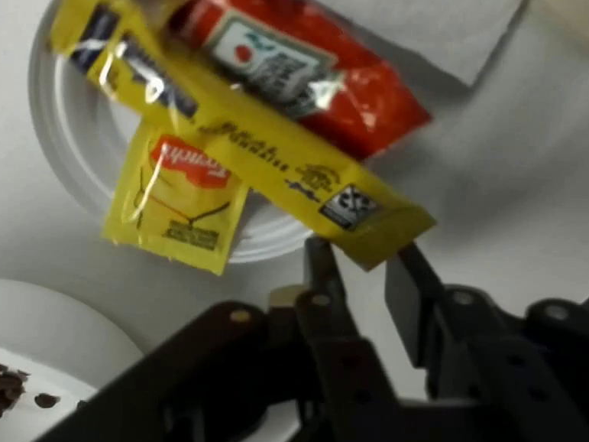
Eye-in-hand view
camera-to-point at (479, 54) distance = 142 millimetres
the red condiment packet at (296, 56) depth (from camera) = 131 millimetres
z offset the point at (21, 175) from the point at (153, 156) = 26 millimetres
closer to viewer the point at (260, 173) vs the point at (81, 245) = The point at (260, 173)
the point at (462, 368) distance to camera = 109 millimetres
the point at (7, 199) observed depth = 184 millimetres
